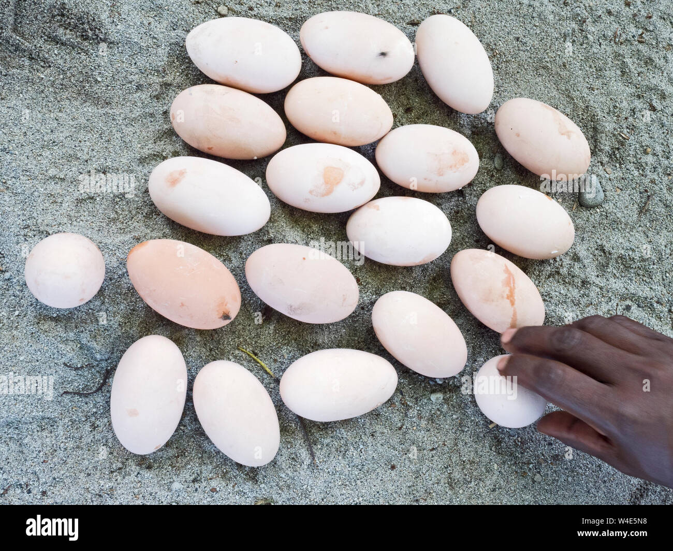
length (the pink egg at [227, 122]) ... 0.076 m
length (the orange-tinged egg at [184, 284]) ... 0.077 m
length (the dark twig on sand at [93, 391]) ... 0.037 m
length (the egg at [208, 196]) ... 0.080 m
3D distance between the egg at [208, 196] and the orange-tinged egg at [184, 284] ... 0.057 m
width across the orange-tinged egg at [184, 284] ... 0.047 m
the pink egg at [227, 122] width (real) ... 0.045 m
